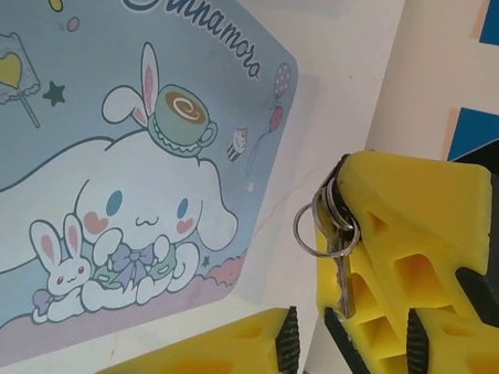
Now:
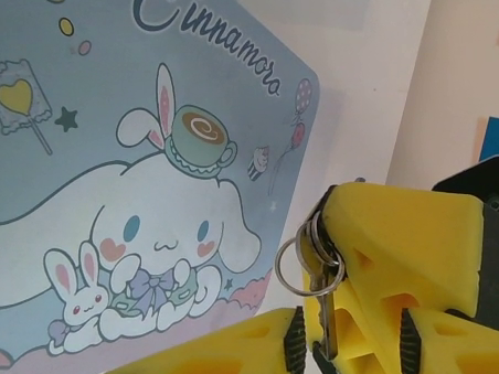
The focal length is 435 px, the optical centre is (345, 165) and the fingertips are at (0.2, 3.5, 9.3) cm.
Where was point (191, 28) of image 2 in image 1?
[176, 9]
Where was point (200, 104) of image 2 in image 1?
[183, 84]
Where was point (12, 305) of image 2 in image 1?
out of view
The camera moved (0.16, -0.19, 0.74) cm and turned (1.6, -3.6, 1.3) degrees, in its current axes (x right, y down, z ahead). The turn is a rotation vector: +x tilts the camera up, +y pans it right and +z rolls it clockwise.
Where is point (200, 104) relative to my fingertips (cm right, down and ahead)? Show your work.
Match in image 1: (183, 84)
Lens distortion: small, but the parallax is too slight for a reliable depth
Depth by eye ≈ 14.6 cm
Right of the camera = (x - centre x) * depth / focal length = (200 - 345) * 14.6 / 435 = -4.9 cm
Down from the camera = (y - centre y) * depth / focal length = (104 - 165) * 14.6 / 435 = -2.0 cm
Offset = (right, down, depth) - fingertips = (-4.9, -2.0, 14.6) - (0.2, 3.5, 9.3) = (-5.1, -5.5, 5.3) cm
Between the fingers? no
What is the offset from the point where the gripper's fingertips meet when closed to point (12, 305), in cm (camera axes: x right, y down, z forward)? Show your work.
Match in image 1: out of view, so can't triangulate
Depth by eye ≈ 10.3 cm
Right of the camera = (x - centre x) * depth / focal length = (12 - 345) * 10.3 / 435 = -7.9 cm
Down from the camera = (y - centre y) * depth / focal length = (305 - 165) * 10.3 / 435 = 3.3 cm
Offset = (right, down, depth) - fingertips = (-7.9, 3.3, 10.3) - (0.2, 3.5, 9.3) = (-8.1, -0.2, 1.0) cm
Between the fingers? no
